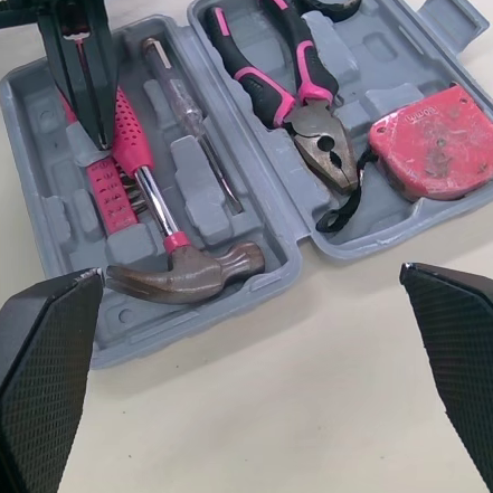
Input: Quick one: the red tape measure wider than 4 cm? Write 1 for yes and 0 for no.
Output: 1
Input: Would the red tape measure have to shift to the right or to the left to be centred horizontally in the shot?
Output: left
